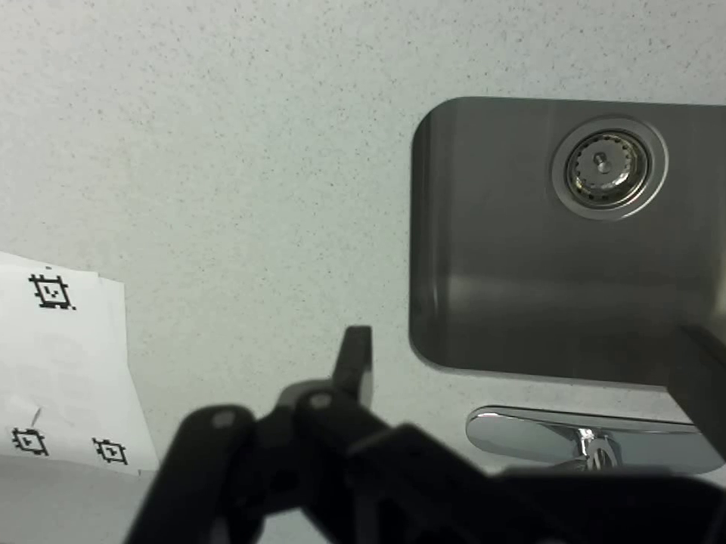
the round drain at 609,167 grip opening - 11.8 centimeters
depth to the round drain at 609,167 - 58.9 centimeters
